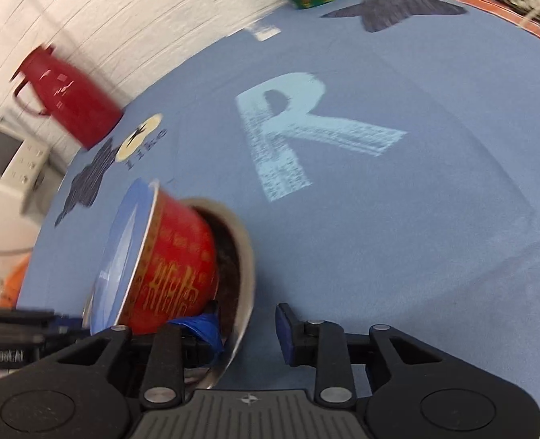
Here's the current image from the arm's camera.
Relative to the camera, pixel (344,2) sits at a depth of 17.0 inches.
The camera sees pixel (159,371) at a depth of 2.4 inches.
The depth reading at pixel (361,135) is 8.8 inches.
